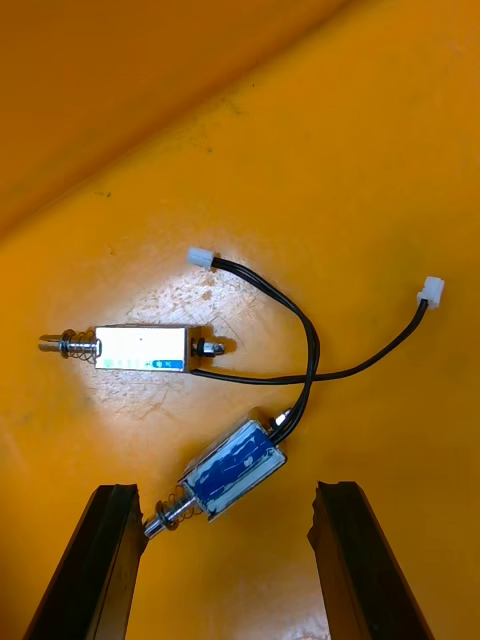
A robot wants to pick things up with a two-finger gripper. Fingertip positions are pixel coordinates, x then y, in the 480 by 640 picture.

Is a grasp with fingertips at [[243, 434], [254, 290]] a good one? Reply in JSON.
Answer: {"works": false, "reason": "misses"}

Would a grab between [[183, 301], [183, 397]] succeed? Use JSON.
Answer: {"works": true}

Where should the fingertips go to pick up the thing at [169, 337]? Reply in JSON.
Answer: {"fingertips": [[130, 295], [130, 401]]}

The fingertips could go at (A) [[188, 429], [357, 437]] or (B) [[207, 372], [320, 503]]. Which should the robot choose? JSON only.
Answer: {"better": "B", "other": "slips"}

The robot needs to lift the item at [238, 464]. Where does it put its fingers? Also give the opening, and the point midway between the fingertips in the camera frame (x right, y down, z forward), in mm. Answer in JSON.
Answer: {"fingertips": [[172, 433], [253, 528]], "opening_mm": 38, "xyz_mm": [-6, 53, 123]}

